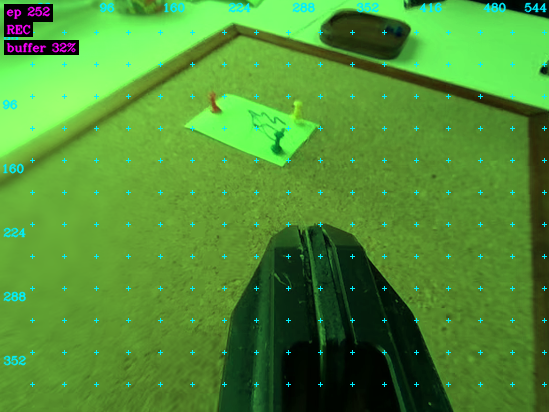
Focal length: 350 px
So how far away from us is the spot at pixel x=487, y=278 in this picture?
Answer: 6.4 inches from the camera.
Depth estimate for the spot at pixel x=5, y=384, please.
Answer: 4.6 inches from the camera.
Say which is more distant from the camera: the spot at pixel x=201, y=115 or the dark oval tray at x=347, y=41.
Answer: The dark oval tray at x=347, y=41, it's more distant.
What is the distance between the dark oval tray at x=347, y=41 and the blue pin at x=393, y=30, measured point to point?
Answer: About 2.3 inches.
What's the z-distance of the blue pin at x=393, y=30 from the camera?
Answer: 13.7 inches from the camera.
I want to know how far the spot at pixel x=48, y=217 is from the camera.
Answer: That's 6.7 inches.
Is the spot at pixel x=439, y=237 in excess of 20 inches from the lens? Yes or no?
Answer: No.
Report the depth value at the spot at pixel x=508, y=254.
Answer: It's about 6.7 inches away.
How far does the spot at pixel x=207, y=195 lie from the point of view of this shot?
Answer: I'd estimate 7.4 inches.
